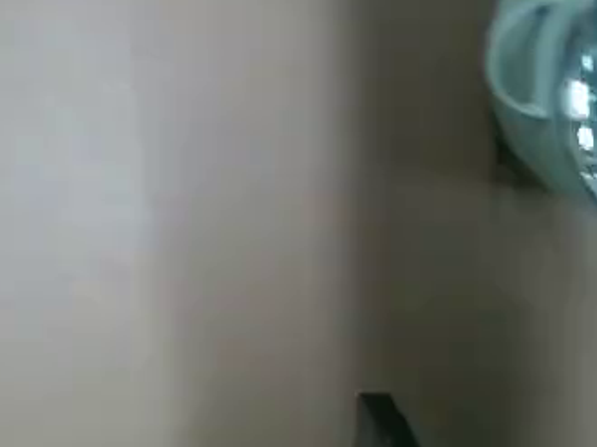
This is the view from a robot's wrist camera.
Prompt: How far back from the lens is pixel <346, 265>, in centimetres? Digits only.
Response: 58.8

Prompt: What's the depth of pixel <109, 266> in this frame, in centimetres? Digits only.
Response: 57.0

Prompt: What's the camera depth reading for pixel <277, 294>, in centimetres? Digits only.
Response: 59.0

